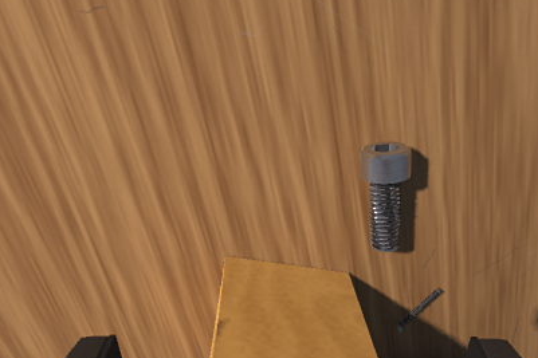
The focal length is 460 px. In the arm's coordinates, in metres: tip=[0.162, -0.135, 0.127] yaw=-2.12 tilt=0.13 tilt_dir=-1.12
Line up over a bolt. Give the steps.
Bolt: at (385, 189)
Where the gripper would land: (278, 221)
Error right in the picture: about 0.040 m
Error up in the picture: about 0.020 m
Picture right, in the arm's axes = (cos(yaw), sin(yaw)) = (cos(-2.12), sin(-2.12)) = (-0.522, -0.853)
Picture up, in the arm's axes = (-sin(yaw), cos(yaw)) = (0.853, -0.522)
Move = error right * picture right + error up * picture up = 0.040 * (-0.522, -0.853) + 0.020 * (0.853, -0.522) = (-0.004, -0.045) m
Goal = tip + move = (0.162, -0.135) + (-0.004, -0.045) = (0.158, -0.180) m
Distance to move = sqrt((-0.004)^2 + (-0.045)^2) = 0.045 m
Lined up before moving (within 0.02 m)? 0.045 >= 0.02, so no
